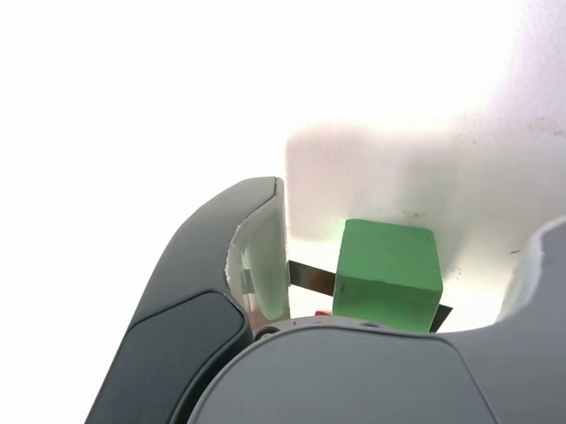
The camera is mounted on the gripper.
Question: Estimate the camera's range to the green cube at (386, 274).
Answer: about 134 millimetres

Question: Between point (95, 299) and the green cube at (386, 274), what's the distance?
Answer: about 231 millimetres

Question: How far is point (169, 256) to point (481, 203)?
Answer: about 129 millimetres

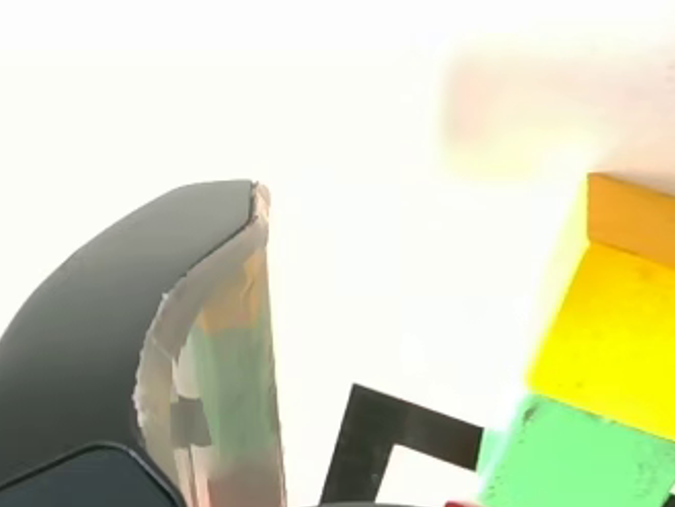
Question: Estimate the camera's range to point (107, 421).
Answer: about 73 millimetres

Question: Between the yellow cube at (657, 321) and the green cube at (581, 471), what's the distance?
Answer: about 47 millimetres

Question: How far is point (505, 485) to point (409, 189)?
Answer: about 80 millimetres

